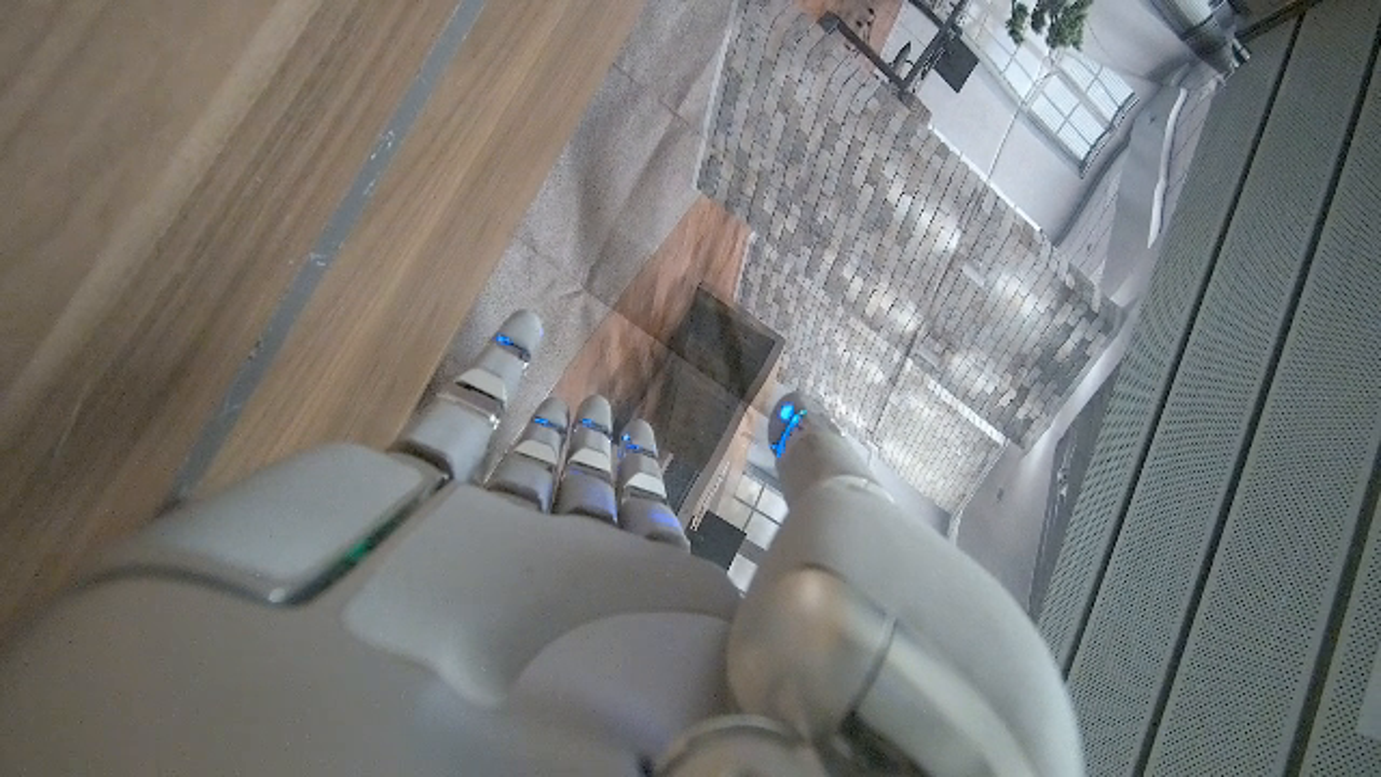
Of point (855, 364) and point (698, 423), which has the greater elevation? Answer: point (855, 364)
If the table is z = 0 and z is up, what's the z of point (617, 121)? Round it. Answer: approx. 3 cm
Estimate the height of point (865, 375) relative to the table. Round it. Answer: approx. 44 cm
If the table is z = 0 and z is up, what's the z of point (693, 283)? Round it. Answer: approx. 19 cm
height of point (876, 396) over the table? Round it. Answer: approx. 46 cm
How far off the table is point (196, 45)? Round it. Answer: approx. 0 cm
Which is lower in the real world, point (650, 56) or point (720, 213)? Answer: point (650, 56)
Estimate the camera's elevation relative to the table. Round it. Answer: approx. 13 cm
